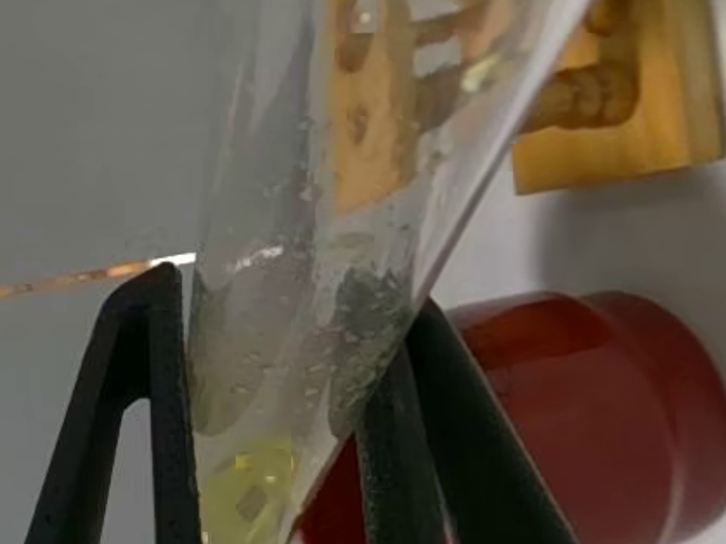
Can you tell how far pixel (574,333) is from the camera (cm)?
Approximately 28.5 cm.
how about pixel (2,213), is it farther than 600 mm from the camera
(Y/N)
N
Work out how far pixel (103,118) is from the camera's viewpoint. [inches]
About 17.1 in.
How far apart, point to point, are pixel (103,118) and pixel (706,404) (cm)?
I'd say 25.3 cm.
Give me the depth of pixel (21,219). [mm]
I'd estimate 417 mm.
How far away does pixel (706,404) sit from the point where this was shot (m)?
Roughly 0.288 m from the viewpoint.
